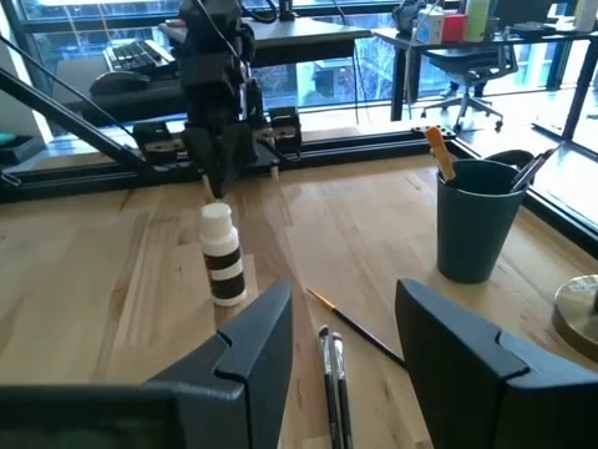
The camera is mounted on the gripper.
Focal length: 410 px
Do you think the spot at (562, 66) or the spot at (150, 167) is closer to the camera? the spot at (150, 167)
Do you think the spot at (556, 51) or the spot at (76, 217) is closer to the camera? the spot at (76, 217)
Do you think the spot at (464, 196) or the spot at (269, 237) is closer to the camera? the spot at (464, 196)
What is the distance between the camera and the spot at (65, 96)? 672 mm
